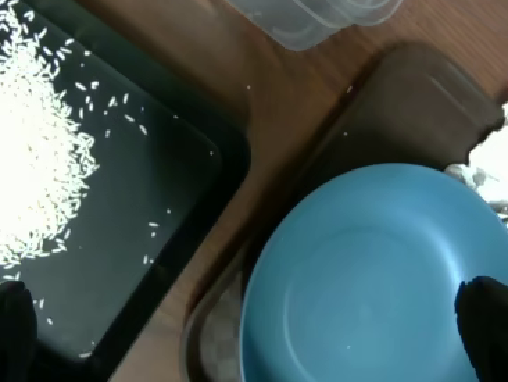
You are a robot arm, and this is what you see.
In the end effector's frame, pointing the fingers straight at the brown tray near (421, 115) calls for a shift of 14 cm to the right and 6 cm down.
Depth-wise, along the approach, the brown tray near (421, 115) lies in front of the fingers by 25 cm.
